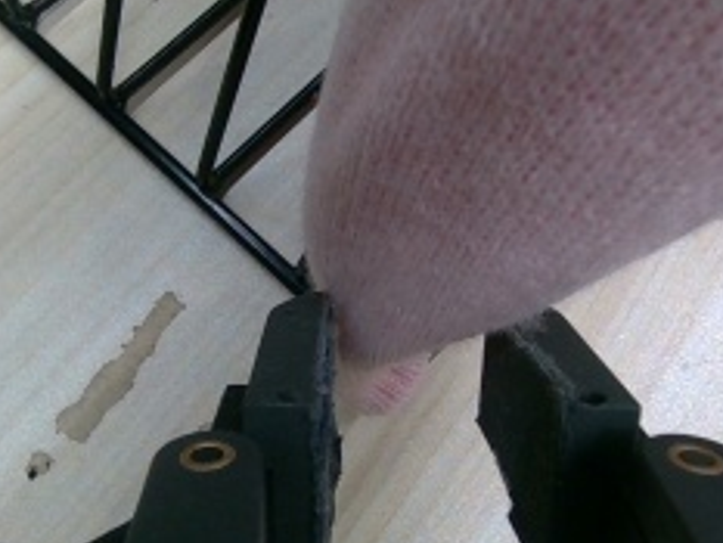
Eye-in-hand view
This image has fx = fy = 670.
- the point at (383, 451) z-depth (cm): 14.9
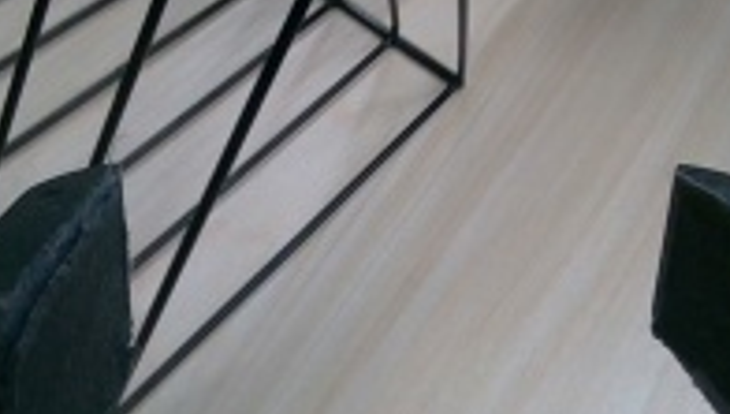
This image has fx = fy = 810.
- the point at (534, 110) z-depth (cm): 33.2
